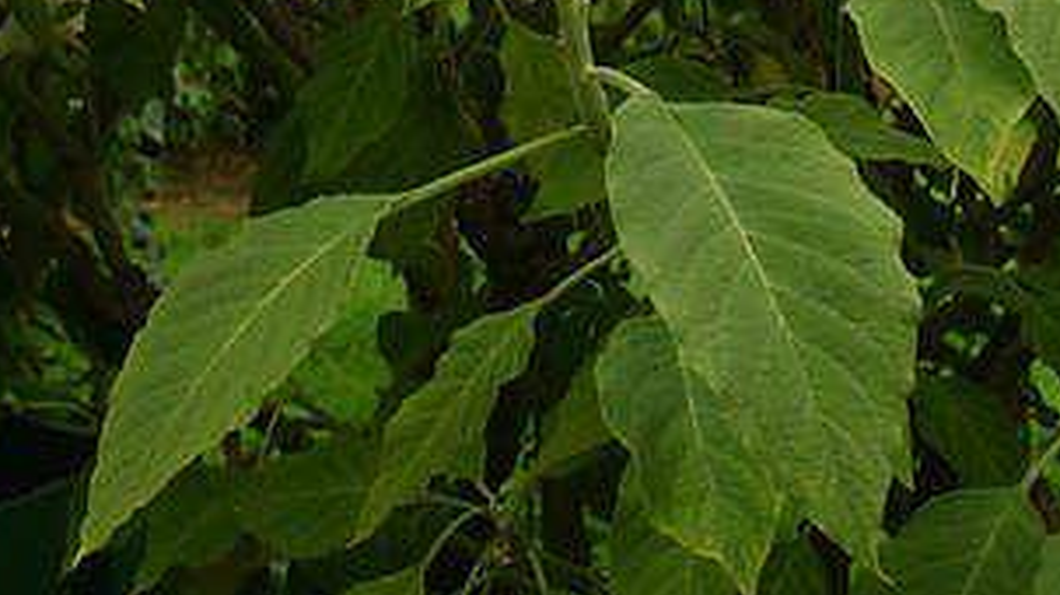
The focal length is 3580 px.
The true width of the large ovate leaf at x=774, y=292 is 0.12 m.
Measured from the camera, the large ovate leaf at x=774, y=292 is 1.72 m away.
